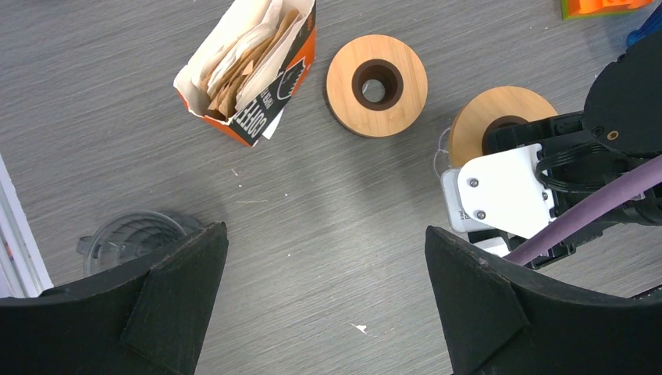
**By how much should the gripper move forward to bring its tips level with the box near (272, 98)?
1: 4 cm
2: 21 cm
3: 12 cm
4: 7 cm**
2: 21 cm

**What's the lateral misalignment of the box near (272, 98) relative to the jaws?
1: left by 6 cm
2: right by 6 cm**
1: left by 6 cm

